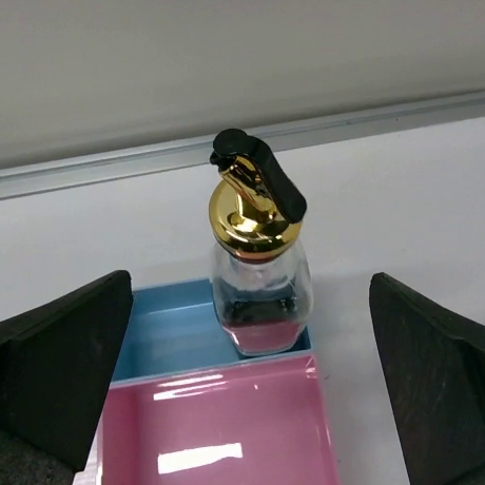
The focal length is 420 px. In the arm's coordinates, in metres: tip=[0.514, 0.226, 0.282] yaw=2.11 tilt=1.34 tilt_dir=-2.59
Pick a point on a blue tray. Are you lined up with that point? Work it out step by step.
Blue tray: pixel (174, 336)
Where the gripper would land if lowered vertically: (262, 337)
Error right in the image ≈ -0.093 m
Error up in the image ≈ 0.035 m
Image right, in the arm's axes = (cos(yaw), sin(yaw)) = (cos(2.11), sin(2.11)) = (-0.513, 0.858)
Image up, in the arm's axes = (-sin(yaw), cos(yaw)) = (-0.858, -0.513)
Move = error right × image right + error up × image up = -0.093 × (-0.513, 0.858) + 0.035 × (-0.858, -0.513) = (0.018, -0.098) m
New position = tip + move = (0.514, 0.226) + (0.018, -0.098) = (0.532, 0.128) m
Distance to move = √(0.018² + (-0.098)²) = 0.100 m
Lined up (within 0.02 m)? 0.100 ≥ 0.02, so no
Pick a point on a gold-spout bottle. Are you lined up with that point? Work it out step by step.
Gold-spout bottle: pixel (260, 279)
Where the gripper would land if lowered vertically: (262, 337)
Error right in the image ≈ 0.002 m
Error up in the image ≈ 0.015 m
Image right, in the arm's axes = (cos(yaw), sin(yaw)) = (cos(2.11), sin(2.11)) = (-0.513, 0.858)
Image up, in the arm's axes = (-sin(yaw), cos(yaw)) = (-0.858, -0.513)
Move = error right × image right + error up × image up = 0.002 × (-0.513, 0.858) + 0.015 × (-0.858, -0.513) = (-0.014, -0.006) m
New position = tip + move = (0.514, 0.226) + (-0.014, -0.006) = (0.500, 0.220) m
Distance to move = √((-0.014)² + (-0.006)²) = 0.015 m
Lined up (within 0.02 m)? 0.015 < 0.02, so yes
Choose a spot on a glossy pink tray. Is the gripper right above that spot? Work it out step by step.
Glossy pink tray: pixel (237, 424)
Where the gripper would land if lowered vertically: (262, 337)
Error right in the image ≈ -0.031 m
Error up in the image ≈ -0.040 m
Image right, in the arm's axes = (cos(yaw), sin(yaw)) = (cos(2.11), sin(2.11)) = (-0.513, 0.858)
Image up, in the arm's axes = (-sin(yaw), cos(yaw)) = (-0.858, -0.513)
Move = error right × image right + error up × image up = -0.031 × (-0.513, 0.858) + (-0.040) × (-0.858, -0.513) = (0.050, -0.006) m
New position = tip + move = (0.514, 0.226) + (0.050, -0.006) = (0.564, 0.220) m
Distance to move = √(0.050² + (-0.006)²) = 0.050 m
Lined up (within 0.02 m)? 0.050 ≥ 0.02, so no
